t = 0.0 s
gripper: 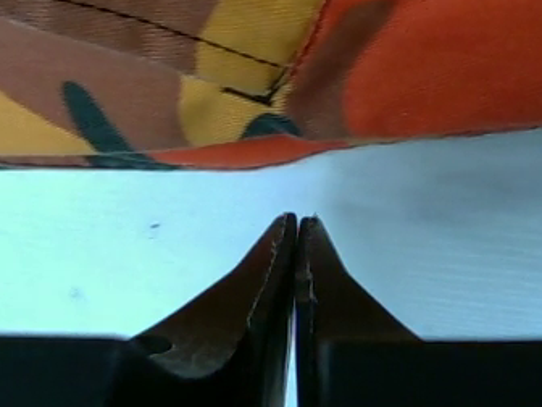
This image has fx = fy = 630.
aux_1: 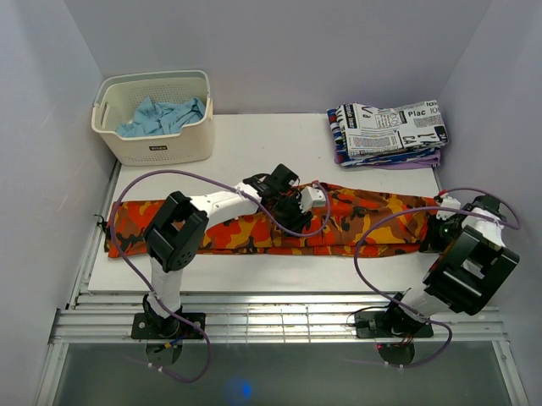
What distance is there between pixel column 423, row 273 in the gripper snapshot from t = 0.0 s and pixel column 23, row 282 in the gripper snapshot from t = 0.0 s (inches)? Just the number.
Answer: 5.7
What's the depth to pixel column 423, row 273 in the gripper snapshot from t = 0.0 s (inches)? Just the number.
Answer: 7.0
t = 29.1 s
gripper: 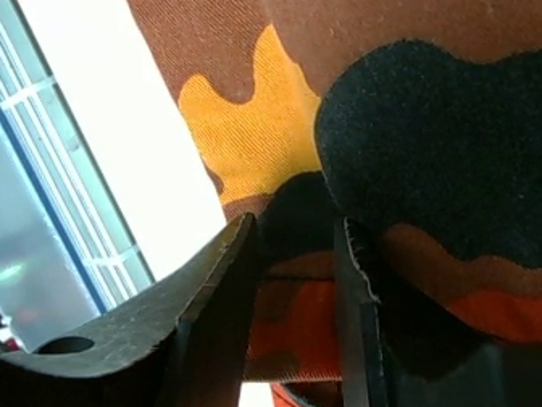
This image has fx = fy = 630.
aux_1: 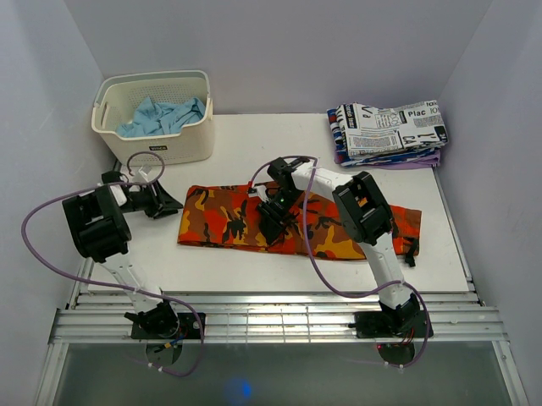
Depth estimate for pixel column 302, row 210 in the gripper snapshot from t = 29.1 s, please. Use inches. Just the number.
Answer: 5.3
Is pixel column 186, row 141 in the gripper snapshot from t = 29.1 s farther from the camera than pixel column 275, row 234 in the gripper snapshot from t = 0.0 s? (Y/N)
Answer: Y
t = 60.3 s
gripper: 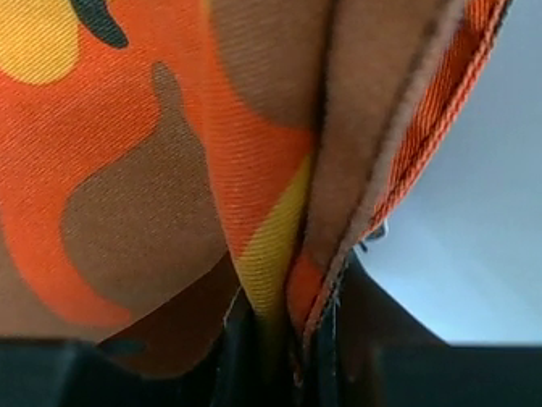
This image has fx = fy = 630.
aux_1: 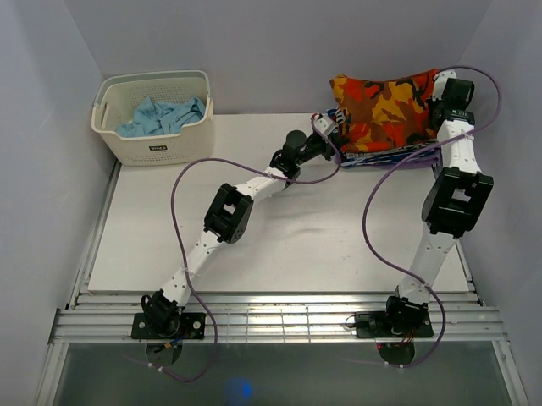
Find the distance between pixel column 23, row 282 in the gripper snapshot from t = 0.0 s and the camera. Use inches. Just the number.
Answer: 9.4
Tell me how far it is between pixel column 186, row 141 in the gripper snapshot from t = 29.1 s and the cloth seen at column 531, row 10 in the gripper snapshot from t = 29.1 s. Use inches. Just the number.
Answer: 5.3
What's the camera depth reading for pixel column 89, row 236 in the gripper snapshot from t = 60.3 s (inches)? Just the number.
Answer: 6.3
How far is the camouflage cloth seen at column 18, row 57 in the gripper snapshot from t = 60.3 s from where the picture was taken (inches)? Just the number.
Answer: 6.0
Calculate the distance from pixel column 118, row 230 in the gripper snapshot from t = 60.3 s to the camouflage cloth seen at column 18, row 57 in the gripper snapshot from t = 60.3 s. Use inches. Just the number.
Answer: 1.9
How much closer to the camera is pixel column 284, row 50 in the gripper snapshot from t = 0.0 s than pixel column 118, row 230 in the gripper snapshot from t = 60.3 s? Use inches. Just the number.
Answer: 1.5
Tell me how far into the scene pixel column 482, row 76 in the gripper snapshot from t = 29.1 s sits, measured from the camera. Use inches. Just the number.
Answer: 3.4
